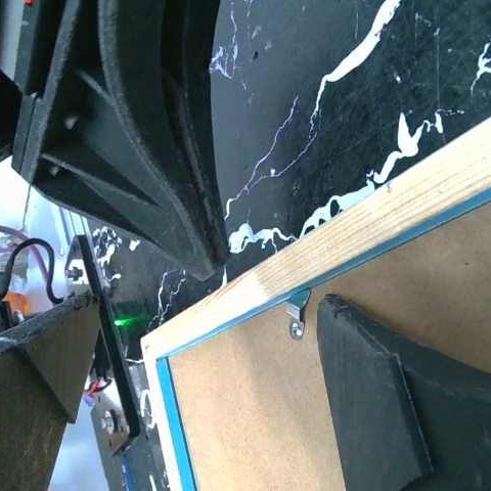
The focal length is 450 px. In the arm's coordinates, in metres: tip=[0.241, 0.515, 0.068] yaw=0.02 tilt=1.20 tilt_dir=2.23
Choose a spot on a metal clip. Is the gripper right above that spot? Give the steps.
Metal clip: pixel (298, 301)
Where the gripper would land: (269, 295)
Gap right in the image ≈ 0.009 m
Gap up in the image ≈ -0.002 m
Image right, in the arm's axes = (cos(yaw), sin(yaw)) = (cos(0.02), sin(0.02)) = (1.000, 0.020)
Image up, in the arm's axes = (-sin(yaw), cos(yaw)) = (-0.020, 1.000)
Move = gap right × image right + gap up × image up = 0.009 × (1.000, 0.020) + (-0.002) × (-0.020, 1.000) = (0.009, -0.002) m
New position = tip + move = (0.241, 0.515) + (0.009, -0.002) = (0.250, 0.513) m
Length of the move = √(0.009² + (-0.002)²) = 0.009 m
Lined up (within 0.02 m)? 0.009 < 0.02, so yes
